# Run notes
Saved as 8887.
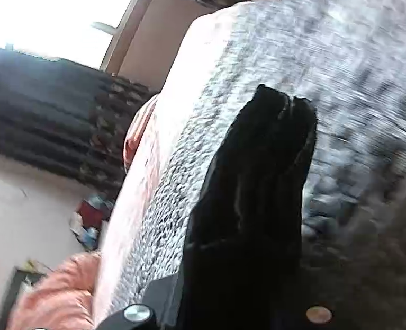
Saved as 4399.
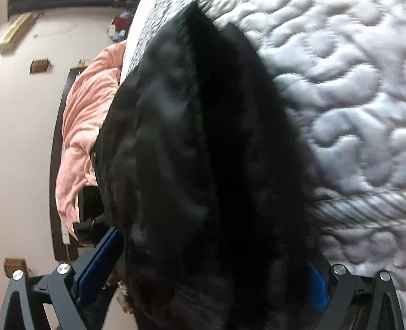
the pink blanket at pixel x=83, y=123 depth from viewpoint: 0.97 m
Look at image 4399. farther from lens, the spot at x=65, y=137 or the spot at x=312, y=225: the spot at x=65, y=137
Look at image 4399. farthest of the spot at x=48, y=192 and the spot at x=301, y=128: the spot at x=48, y=192
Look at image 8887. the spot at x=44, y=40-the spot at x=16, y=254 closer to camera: the spot at x=16, y=254
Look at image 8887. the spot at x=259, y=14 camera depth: 0.58 m
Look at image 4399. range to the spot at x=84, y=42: 1.79 m
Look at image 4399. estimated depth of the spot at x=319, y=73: 0.07 m
